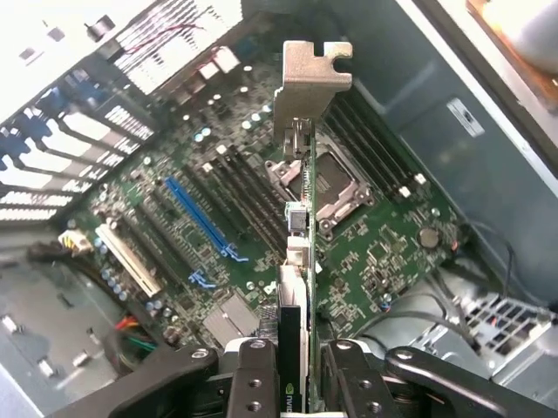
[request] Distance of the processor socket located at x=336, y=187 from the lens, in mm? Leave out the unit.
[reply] 349
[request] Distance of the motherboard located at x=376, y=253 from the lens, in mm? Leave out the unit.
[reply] 352
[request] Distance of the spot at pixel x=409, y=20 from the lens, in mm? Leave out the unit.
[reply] 211
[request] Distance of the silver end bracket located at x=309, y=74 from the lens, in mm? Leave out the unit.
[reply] 113
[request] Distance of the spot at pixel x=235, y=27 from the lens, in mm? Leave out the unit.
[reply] 319
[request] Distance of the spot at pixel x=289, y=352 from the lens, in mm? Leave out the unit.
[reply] 123
